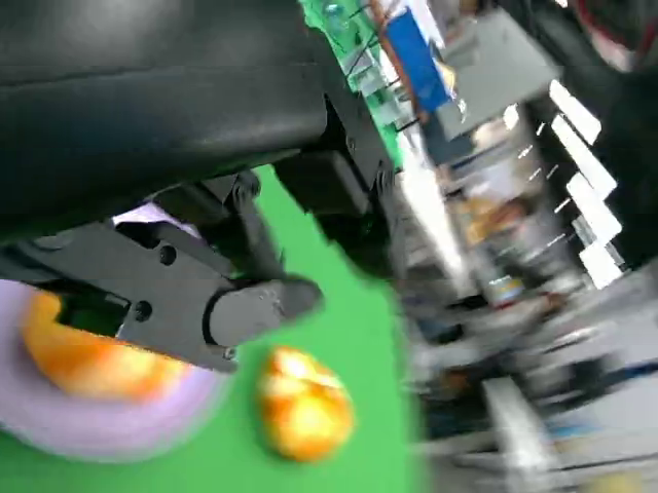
* **point (497, 34) camera range:** 143.1 cm
* **depth at point (283, 365):** 38.8 cm
* **bread pixel:** (87, 354)
